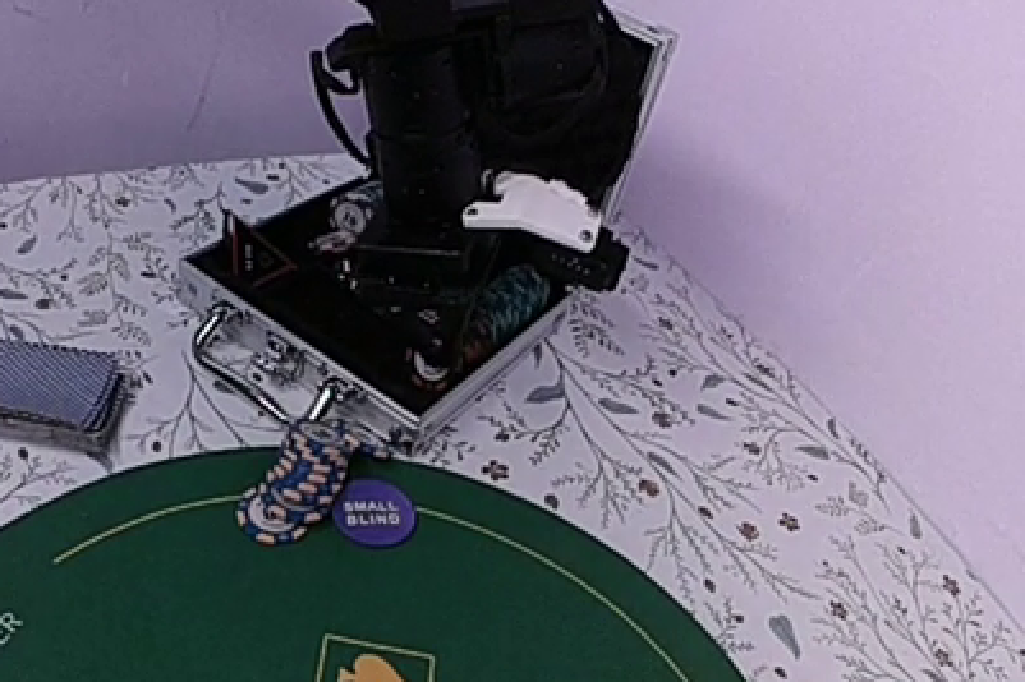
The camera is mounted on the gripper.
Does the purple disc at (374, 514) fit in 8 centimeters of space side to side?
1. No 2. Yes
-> 2
